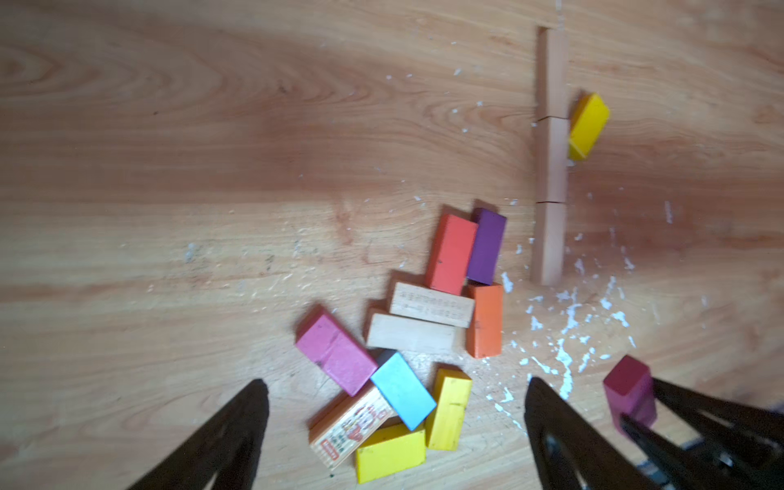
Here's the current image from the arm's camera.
Moving the yellow block located at (588, 125) toward the loose blocks: is that a move to the left or to the right in this view?

Left.

in the photo, does the yellow block located at (588, 125) have to go down or up to get to the loose blocks?

Down.

Assess: is the yellow block located at (588, 125) too wide for a finger spread of 1 centimetre? (yes/no)

Yes.

